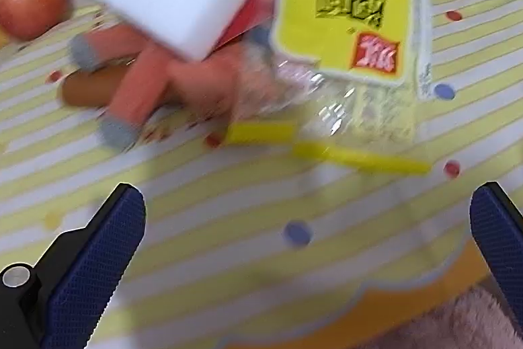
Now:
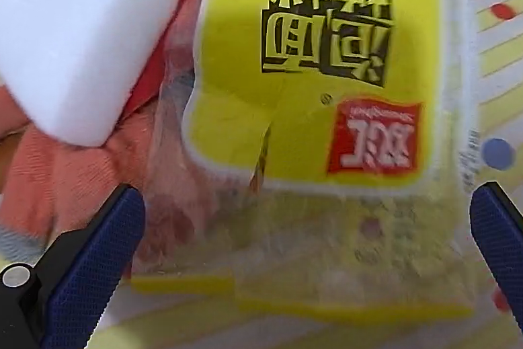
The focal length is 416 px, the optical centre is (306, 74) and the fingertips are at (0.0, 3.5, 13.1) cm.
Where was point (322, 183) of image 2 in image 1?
[348, 71]
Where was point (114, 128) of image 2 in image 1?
[212, 51]
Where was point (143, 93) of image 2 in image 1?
[234, 31]
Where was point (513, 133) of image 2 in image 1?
[455, 82]
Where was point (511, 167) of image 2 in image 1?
[452, 100]
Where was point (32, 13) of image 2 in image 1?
out of view
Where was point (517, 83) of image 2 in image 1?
[460, 56]
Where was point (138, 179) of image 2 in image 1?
[231, 78]
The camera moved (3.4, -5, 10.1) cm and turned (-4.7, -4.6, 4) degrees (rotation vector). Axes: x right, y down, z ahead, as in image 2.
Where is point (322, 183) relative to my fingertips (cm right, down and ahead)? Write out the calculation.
In image 1: (348, 71)
Lens distortion: small
Corrected for the turn = (348, 71) rotated by (4.7, 4.6, -4) degrees = (381, 32)
Disparity in y = 32 - 183 = -151 px
Pixels from centre = 32 - 74 = -42 px
Depth = (focal length × move down - pixels from centre × move ahead) / disparity = (416 × (-5) - (-42) × 10.1) / (-151) = (-2080 - (-424.2)) / (-151) = -1655.8 / (-151) = 11.0 cm
Right of the camera = (x - centre x) × depth / focal length = (322 - 306) × 11.0 / 416 = 0.4 cm
Down from the camera = (y - centre y) × depth / focal length = (183 - 74) × 11.0 / 416 = 2.9 cm
Offset = (right, down, depth) - fingertips = (0.4, 2.9, 11.0) - (0.0, 3.5, 13.1) = (0.4, -0.6, -2.1) cm
Between the fingers? maybe
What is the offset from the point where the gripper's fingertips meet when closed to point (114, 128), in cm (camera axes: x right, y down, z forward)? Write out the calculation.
In image 1: (212, 51)
Lens distortion: too large to triangulate
Depth ≈ 15.0 cm
Right of the camera ≈ -7.5 cm
Down from the camera ≈ 2.1 cm
Offset = (right, down, depth) - fingertips = (-7.5, 2.1, 15.0) - (0.0, 3.5, 13.1) = (-7.5, -1.4, 1.9) cm
Between the fingers? no
